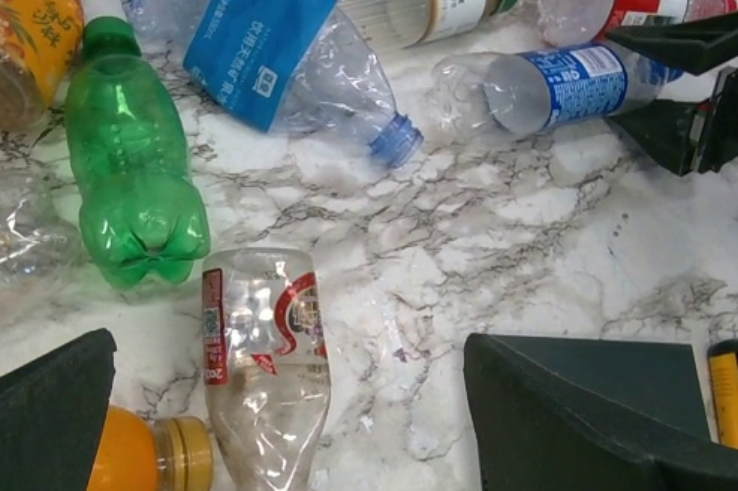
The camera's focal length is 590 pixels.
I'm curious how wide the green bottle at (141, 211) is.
about 2.2 inches
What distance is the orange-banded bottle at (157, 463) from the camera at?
about 10.1 inches
